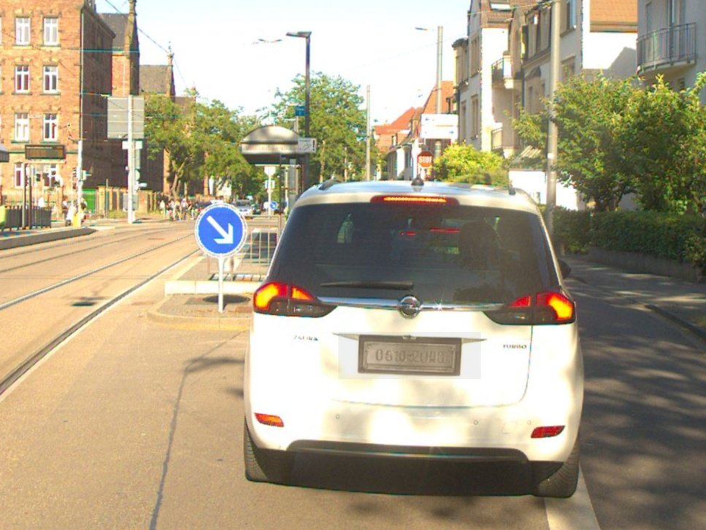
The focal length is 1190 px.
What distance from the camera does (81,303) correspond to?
702 inches

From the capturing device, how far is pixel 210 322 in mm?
14560

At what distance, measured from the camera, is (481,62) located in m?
67.2

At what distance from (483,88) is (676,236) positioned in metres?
42.9

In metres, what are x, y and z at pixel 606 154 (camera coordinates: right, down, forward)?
(7.50, -3.11, 34.99)

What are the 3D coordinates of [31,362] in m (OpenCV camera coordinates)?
(-3.09, 0.89, 11.49)

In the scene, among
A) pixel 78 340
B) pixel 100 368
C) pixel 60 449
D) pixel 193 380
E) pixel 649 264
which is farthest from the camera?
pixel 649 264

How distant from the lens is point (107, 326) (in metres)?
14.6

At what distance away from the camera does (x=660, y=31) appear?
126ft

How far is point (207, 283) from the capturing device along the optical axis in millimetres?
17719

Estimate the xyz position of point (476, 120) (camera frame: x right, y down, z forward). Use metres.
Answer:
(7.21, -8.06, 69.00)

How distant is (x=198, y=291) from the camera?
1772 cm

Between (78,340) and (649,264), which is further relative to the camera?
(649,264)

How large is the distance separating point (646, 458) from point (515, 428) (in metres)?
2.14

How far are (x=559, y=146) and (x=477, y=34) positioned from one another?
3436cm

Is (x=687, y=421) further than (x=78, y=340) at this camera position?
No

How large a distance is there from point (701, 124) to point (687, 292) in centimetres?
896

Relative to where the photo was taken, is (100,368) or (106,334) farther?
(106,334)

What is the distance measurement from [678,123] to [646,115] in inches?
57.1

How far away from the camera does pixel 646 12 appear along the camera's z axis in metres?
40.0

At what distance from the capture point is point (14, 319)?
15556 millimetres

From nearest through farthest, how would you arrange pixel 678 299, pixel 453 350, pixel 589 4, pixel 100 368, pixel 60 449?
pixel 453 350
pixel 60 449
pixel 100 368
pixel 678 299
pixel 589 4

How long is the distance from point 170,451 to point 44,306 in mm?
10490
